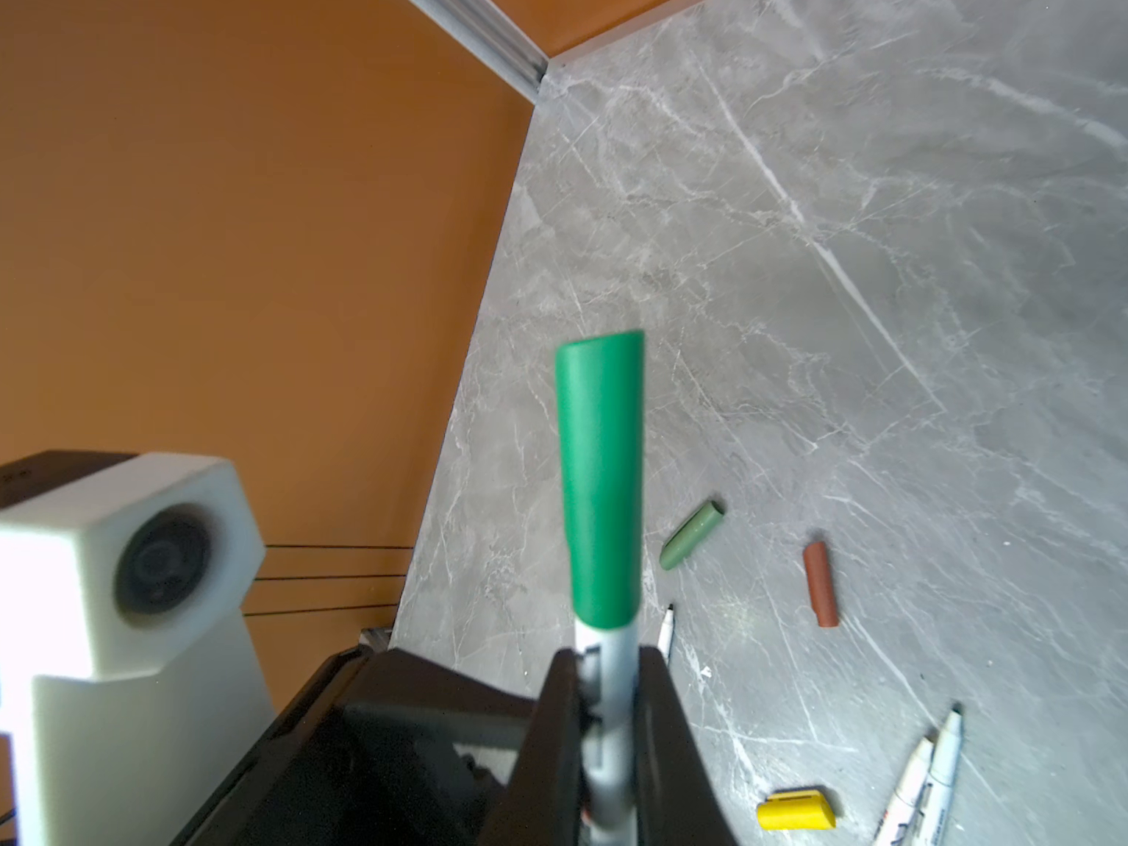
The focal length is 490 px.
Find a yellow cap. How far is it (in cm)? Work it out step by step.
Position in the image: (795, 811)
Endpoints: (756, 810), (831, 809)
Size in pixels = √((831 − 756)² + (810 − 809)²) = 75 px
True size ≈ 4.0 cm
Distance from the camera = focal length × true size / size in pixels = 490 × 4.0 / 75 = 26.1 cm
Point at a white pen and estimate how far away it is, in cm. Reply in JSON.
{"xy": [898, 816], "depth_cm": 23.3}
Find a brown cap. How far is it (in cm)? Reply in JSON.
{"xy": [814, 556], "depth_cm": 28.1}
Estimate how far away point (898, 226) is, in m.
0.298
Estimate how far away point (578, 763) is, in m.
0.073
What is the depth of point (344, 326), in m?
0.564
